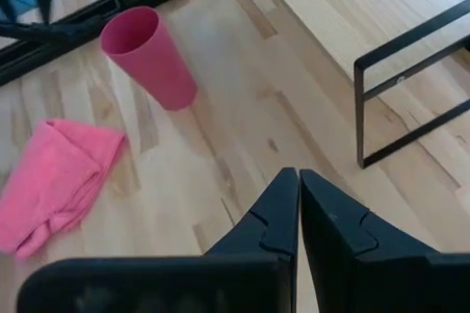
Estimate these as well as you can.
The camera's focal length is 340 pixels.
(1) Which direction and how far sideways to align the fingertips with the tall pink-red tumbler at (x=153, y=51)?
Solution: Left: 14.8 cm
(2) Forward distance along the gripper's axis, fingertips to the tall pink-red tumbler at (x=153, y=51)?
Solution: 29.5 cm
